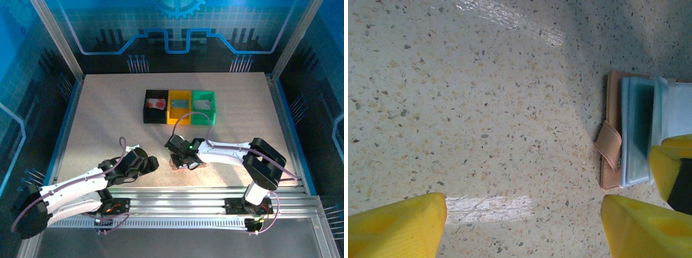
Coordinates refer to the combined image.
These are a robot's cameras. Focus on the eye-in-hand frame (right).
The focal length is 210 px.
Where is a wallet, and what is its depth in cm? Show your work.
Location: (611, 150)
Edges: (637, 183), (651, 78)
Span in the image = sqrt((651 - 637)^2 + (183 - 78)^2) = 106 px
Real span: about 9.5 cm
Distance from the camera = focal length * real span / span in the image = 210 * 9.5 / 106 = 18.8 cm
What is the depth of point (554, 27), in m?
0.152
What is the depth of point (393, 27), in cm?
10.7
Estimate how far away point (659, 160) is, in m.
0.152
